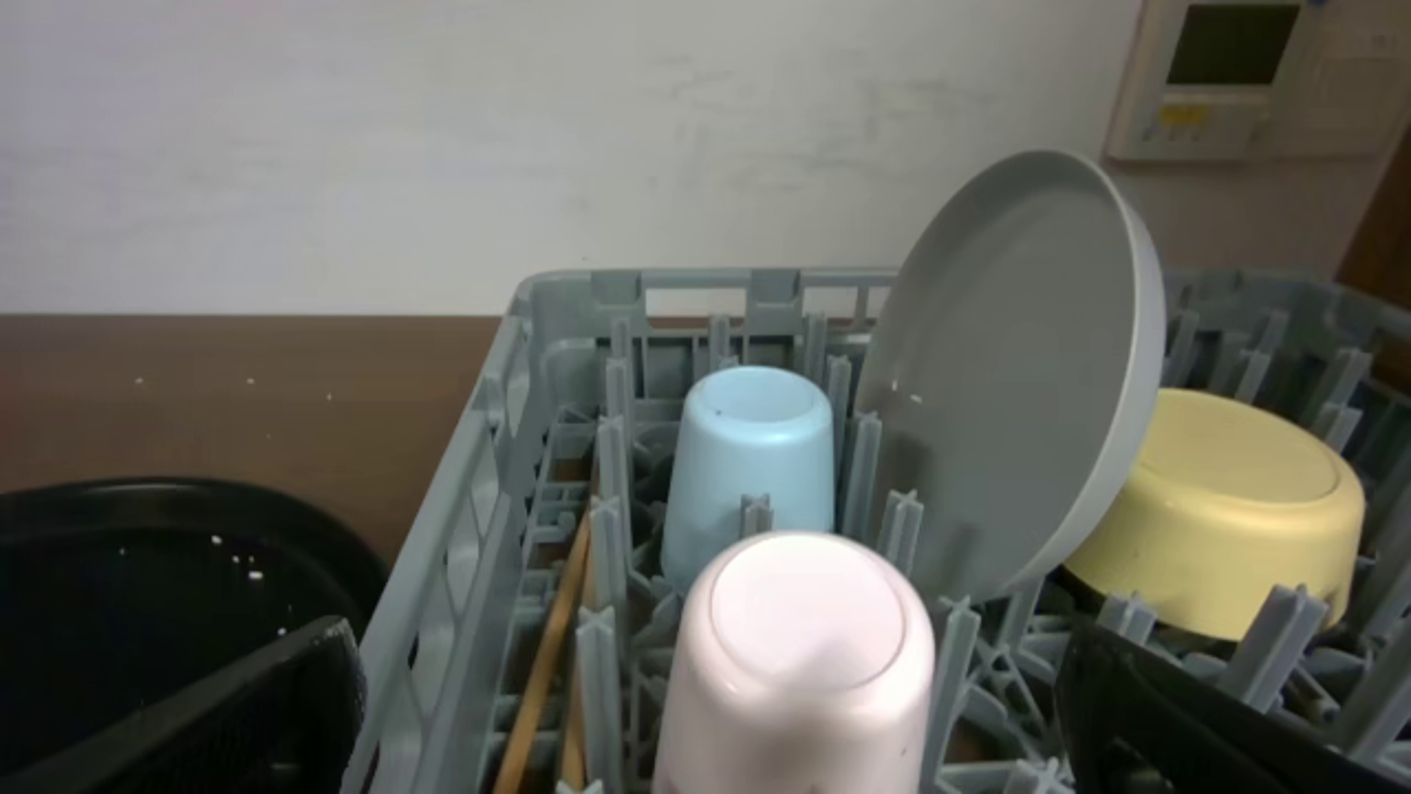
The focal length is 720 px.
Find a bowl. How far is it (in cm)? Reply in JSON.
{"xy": [1213, 508], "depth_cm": 27.8}
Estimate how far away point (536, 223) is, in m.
0.593
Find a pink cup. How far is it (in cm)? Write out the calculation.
Location: (799, 640)
Edge pixels: (673, 662), (933, 662)
Size in the image = 933 - 673 = 260 px
True size: about 5.5 cm
Depth = focal length * true size / size in the image = 720 * 5.5 / 260 = 15.2 cm
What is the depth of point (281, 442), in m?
0.454
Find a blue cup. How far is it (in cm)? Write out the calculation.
Location: (750, 453)
Edge pixels: (671, 479), (832, 479)
Size in the image = 832 - 671 = 161 px
True size: about 6.5 cm
Depth = focal length * true size / size in the image = 720 * 6.5 / 161 = 29.1 cm
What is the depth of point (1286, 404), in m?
0.454
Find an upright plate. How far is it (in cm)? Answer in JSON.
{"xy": [1026, 365], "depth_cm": 28.4}
